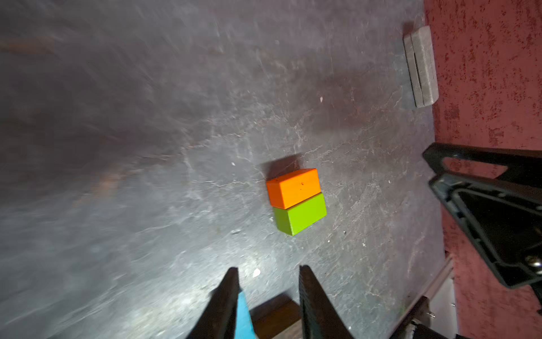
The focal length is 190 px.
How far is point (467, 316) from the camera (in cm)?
58.0
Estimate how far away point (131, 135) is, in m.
0.160
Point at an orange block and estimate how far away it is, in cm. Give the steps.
Pixel: (290, 188)
Opposite edges: (269, 197), (318, 179)
Size in pixels = sqrt((318 - 269)^2 + (197 - 179)^2) = 52 px
Physical size: about 6.4 cm
Depth = focal length * physical size / size in pixels = 190 * 6.4 / 52 = 23.4 cm
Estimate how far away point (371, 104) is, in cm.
36.7
